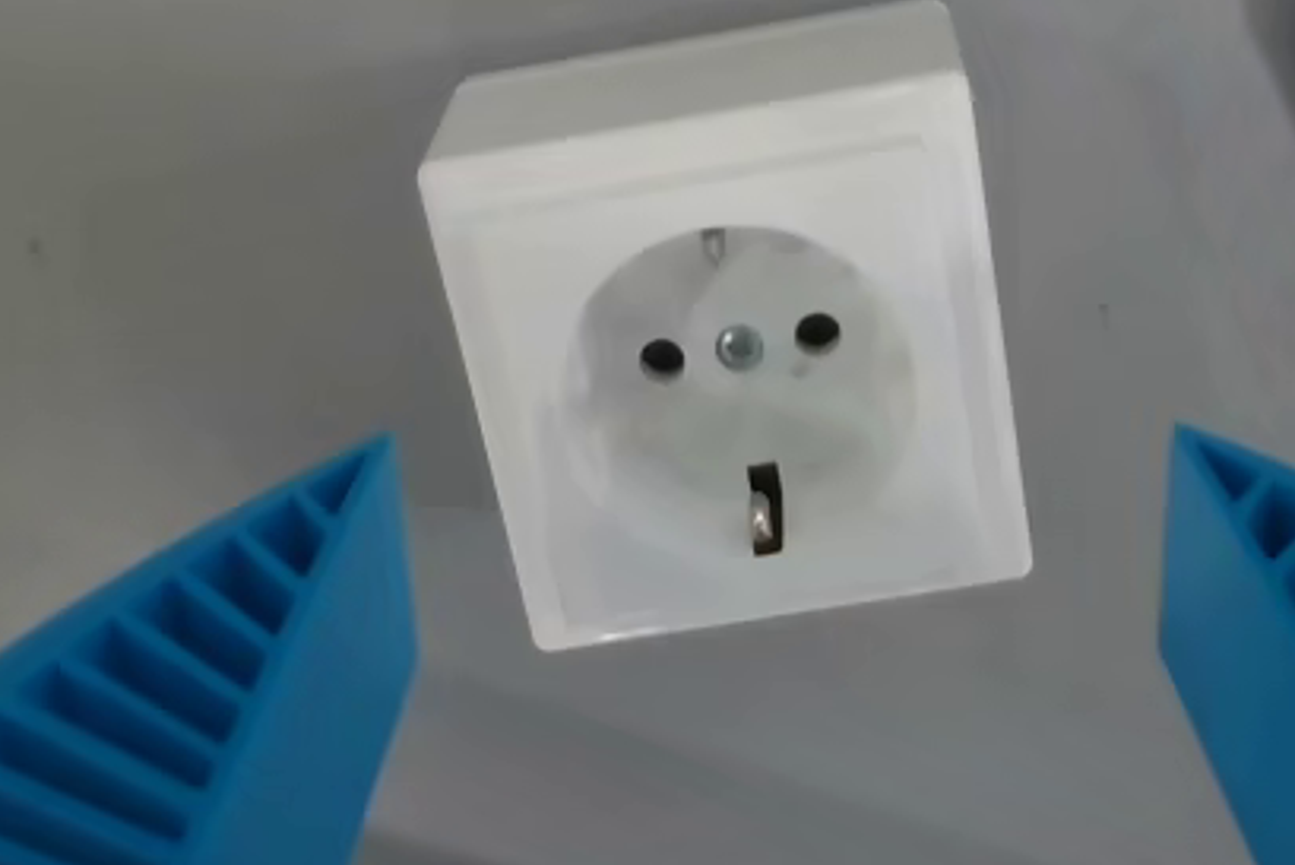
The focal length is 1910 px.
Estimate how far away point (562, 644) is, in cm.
23.1
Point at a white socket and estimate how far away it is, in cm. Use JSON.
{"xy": [717, 264], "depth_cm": 22.6}
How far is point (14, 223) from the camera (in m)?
0.259
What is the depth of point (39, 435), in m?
0.271
